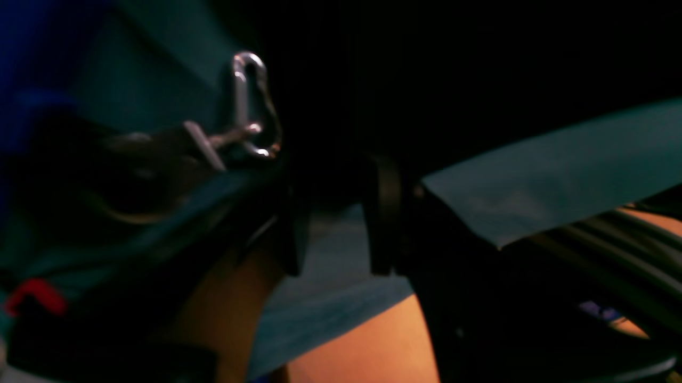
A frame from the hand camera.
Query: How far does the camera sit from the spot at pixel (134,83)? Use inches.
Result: Approx. 4.2 in.
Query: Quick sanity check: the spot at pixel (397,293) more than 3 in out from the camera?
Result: Yes.
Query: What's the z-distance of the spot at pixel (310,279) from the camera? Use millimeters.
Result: Approx. 146 mm.
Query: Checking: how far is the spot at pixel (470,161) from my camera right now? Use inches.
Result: Approx. 5.4 in.
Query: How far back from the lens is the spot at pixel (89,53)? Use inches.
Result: Approx. 3.9 in.
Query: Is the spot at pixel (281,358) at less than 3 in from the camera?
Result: No.
